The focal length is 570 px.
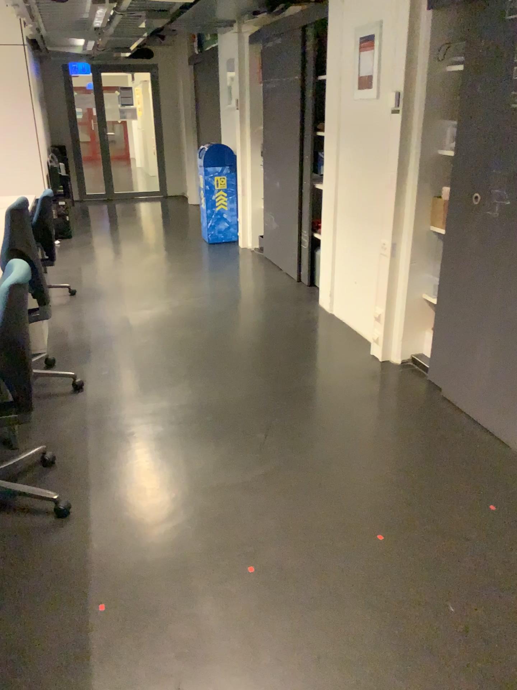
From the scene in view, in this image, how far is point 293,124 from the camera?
480 cm

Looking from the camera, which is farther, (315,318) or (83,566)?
(315,318)

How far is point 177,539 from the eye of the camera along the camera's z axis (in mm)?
2104

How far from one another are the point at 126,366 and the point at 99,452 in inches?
36.7

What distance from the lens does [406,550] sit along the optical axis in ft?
6.68

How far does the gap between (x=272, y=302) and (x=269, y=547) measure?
2.76 meters

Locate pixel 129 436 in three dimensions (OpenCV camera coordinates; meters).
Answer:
(-0.62, 0.48, 2.76)

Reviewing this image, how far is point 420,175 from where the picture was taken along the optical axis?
3.10 metres

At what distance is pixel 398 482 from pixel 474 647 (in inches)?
31.4

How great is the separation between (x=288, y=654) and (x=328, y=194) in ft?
10.2

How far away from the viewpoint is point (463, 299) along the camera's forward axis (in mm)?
2867

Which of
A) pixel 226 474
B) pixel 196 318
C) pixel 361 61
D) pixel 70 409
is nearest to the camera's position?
pixel 226 474

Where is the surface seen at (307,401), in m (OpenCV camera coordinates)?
(0.27, 0.34, 3.07)

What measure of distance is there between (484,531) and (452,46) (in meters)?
2.30

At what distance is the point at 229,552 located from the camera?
2.04 meters

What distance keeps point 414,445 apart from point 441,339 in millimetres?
670

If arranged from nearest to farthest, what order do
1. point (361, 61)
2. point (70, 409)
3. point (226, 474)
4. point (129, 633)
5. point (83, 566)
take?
point (129, 633)
point (83, 566)
point (226, 474)
point (70, 409)
point (361, 61)

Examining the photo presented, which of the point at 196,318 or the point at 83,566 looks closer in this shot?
the point at 83,566

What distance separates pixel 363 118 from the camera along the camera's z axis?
3.53 m

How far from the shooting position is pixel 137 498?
2.33 meters

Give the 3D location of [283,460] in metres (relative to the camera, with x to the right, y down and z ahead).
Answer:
(0.11, 0.55, 2.57)

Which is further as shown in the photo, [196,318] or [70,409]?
[196,318]

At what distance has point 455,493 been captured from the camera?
91.3 inches
